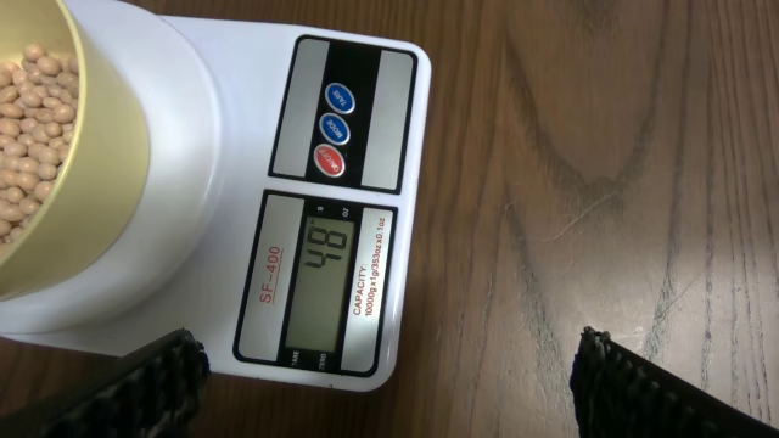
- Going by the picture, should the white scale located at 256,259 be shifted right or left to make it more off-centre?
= left
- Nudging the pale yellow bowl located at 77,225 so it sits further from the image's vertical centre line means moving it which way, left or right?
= left
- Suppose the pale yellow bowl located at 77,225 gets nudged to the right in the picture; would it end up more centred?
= yes
